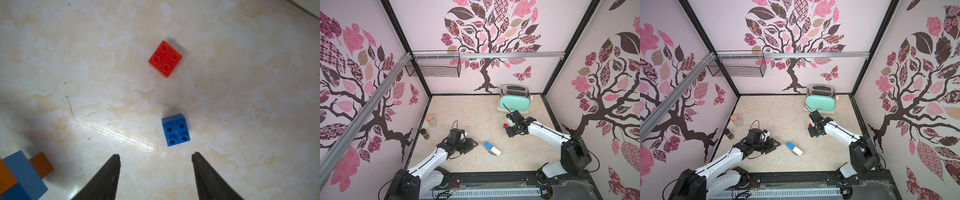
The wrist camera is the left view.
fingertip-to-blue brick at [175, 130] distance (m): 0.062
finger alignment to the red brick at [165, 58] (m): right: 0.010; up: 0.065
the red brick at [165, 58] depth value (m): 0.144
